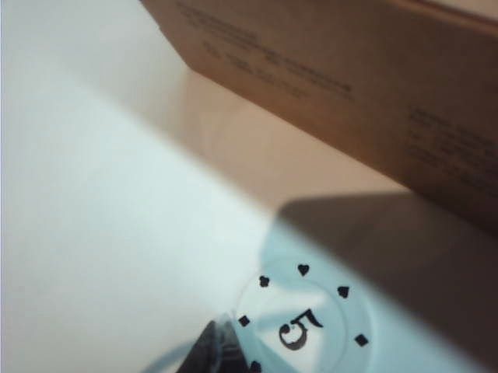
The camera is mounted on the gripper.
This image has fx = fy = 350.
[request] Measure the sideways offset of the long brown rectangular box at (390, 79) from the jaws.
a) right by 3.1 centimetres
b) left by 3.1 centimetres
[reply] a)
